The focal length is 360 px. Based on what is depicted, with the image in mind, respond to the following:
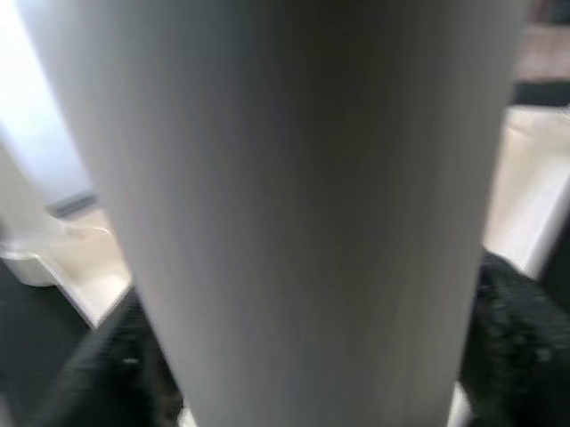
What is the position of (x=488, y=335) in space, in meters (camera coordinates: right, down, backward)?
(0.036, 0.022, -0.063)

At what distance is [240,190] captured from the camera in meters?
0.047

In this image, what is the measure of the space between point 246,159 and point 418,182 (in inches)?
0.88

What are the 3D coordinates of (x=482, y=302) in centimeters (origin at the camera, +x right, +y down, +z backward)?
(3.5, 1.7, -6.4)

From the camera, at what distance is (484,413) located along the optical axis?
64mm

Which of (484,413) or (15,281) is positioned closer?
(484,413)

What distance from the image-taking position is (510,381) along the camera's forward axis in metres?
0.060

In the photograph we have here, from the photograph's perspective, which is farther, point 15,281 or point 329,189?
point 15,281

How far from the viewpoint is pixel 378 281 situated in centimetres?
5.2

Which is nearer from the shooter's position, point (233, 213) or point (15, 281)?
point (233, 213)

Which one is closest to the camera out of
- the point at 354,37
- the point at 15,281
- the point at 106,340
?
the point at 354,37

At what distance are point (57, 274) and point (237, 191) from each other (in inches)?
12.50

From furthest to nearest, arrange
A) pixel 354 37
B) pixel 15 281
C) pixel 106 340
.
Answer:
pixel 15 281 > pixel 106 340 > pixel 354 37

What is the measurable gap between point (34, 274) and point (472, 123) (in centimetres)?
35.3

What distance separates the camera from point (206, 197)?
1.90 inches

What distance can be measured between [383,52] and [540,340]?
0.050 meters

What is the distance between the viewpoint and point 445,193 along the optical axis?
0.049 metres

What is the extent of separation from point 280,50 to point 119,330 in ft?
0.173

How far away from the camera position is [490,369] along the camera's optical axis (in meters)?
0.063

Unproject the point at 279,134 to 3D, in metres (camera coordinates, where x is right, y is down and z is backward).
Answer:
(-0.001, -0.009, -0.043)

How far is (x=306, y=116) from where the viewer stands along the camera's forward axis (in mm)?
42

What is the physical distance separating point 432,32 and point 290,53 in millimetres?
16

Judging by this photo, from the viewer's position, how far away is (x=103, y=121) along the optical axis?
0.048 meters
